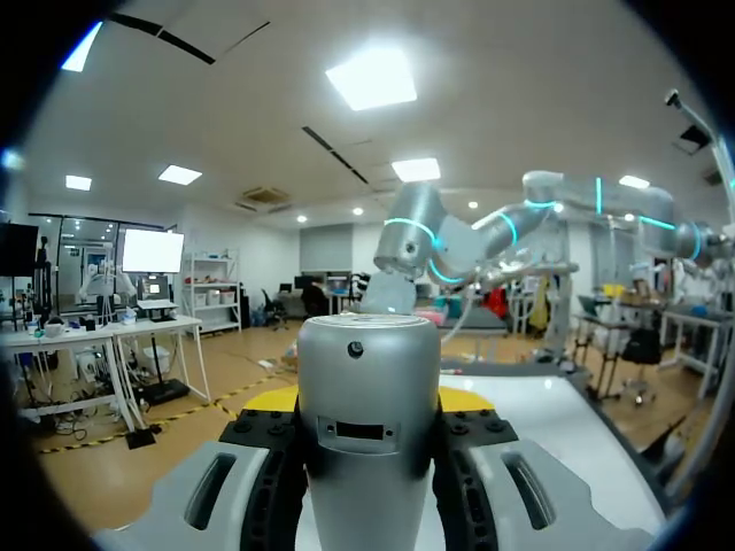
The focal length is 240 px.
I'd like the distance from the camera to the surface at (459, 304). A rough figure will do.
Its depth is about 2.2 metres.
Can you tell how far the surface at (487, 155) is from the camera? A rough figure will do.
Maybe 2.5 metres.
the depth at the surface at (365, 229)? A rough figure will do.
5.3 metres from the camera.
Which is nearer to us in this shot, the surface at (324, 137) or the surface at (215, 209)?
Looks like the surface at (324, 137).
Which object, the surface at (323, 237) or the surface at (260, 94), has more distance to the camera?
The surface at (323, 237) is deeper.
